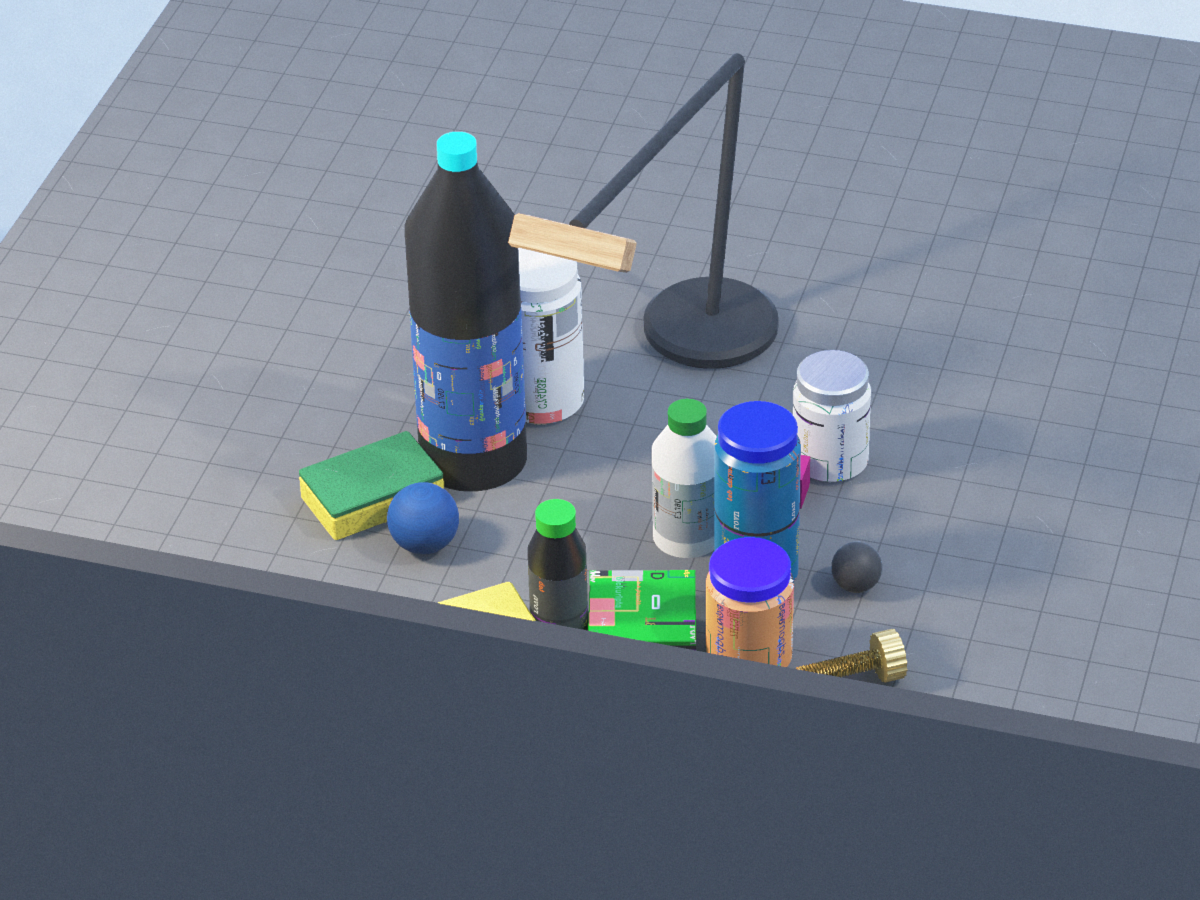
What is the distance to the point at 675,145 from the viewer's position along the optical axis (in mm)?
3306

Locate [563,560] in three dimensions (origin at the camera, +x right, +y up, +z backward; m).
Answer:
(-0.027, -0.083, -2.736)

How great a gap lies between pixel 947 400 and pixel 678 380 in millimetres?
224

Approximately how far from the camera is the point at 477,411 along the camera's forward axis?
2886 millimetres

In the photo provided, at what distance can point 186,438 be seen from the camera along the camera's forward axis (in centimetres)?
299.8

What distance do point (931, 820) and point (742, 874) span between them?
5.45 inches

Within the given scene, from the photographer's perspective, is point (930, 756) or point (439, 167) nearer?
point (930, 756)

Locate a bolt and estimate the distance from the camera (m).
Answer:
(876, 658), 2.744 m

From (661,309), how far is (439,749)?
3.026 ft

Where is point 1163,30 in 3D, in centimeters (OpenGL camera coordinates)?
(73.6, 54.8, -476.0)

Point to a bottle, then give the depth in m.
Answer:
(558, 567), 2.737 m

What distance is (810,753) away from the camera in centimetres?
214.2

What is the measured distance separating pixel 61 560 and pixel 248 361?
0.865 meters

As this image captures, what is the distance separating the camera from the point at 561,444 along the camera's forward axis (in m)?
2.983

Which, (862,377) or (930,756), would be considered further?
(862,377)

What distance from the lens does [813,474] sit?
9.617 feet

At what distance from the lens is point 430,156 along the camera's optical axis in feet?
10.828

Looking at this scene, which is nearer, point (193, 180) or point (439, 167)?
point (439, 167)

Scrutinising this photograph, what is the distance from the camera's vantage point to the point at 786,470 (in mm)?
2753
